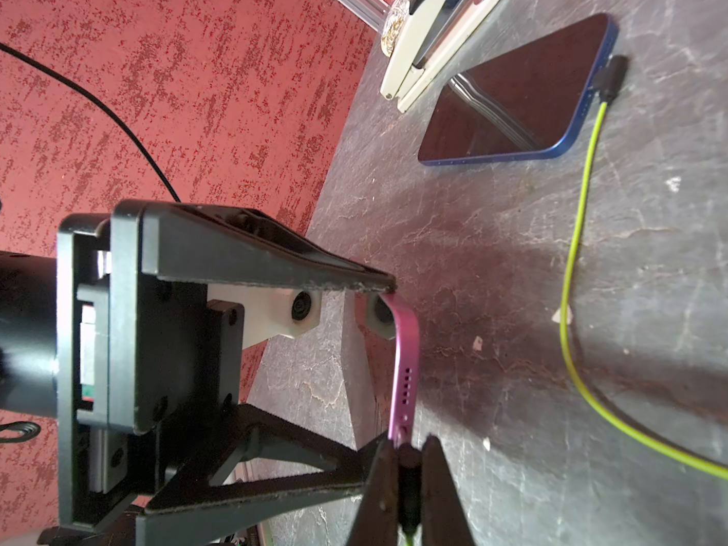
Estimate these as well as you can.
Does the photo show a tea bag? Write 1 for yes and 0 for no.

0

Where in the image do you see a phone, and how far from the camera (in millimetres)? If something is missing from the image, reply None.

(406, 357), 104 millimetres

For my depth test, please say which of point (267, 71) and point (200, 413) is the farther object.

point (267, 71)

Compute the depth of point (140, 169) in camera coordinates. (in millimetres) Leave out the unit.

560

